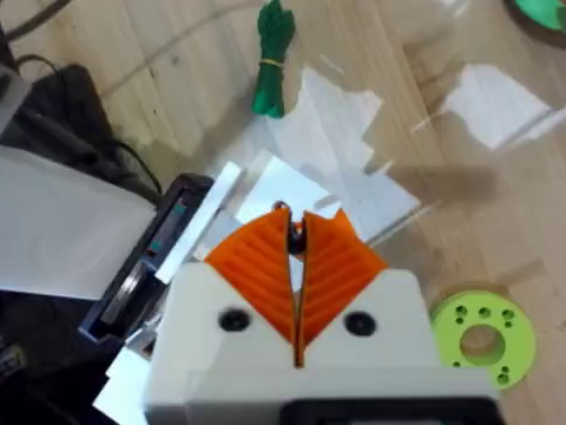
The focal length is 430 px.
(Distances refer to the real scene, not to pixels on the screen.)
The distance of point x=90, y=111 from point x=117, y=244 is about 27.6 cm.
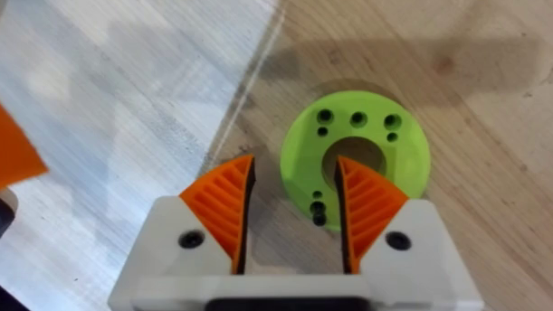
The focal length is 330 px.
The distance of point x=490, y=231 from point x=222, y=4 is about 22.6 cm.
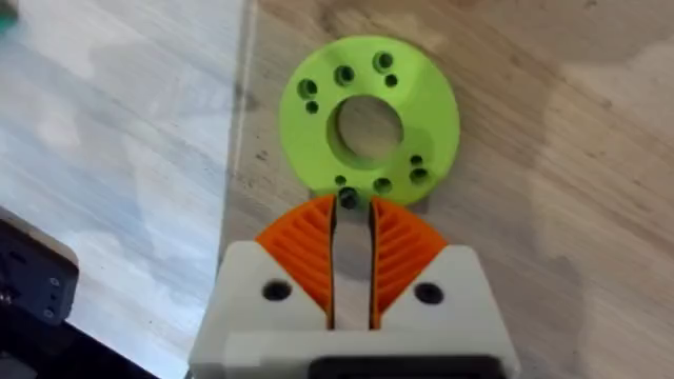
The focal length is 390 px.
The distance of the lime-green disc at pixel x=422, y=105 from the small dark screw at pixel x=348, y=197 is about 5.9 cm.
